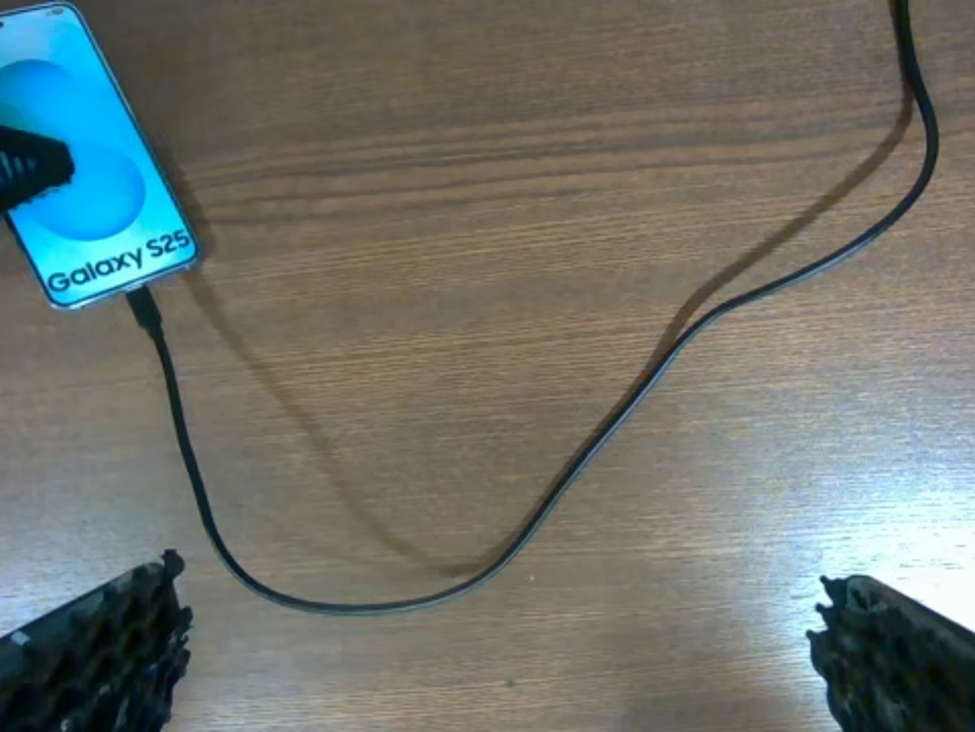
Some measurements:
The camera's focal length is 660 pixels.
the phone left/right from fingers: 22.8 centimetres left
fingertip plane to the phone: 26.6 centimetres
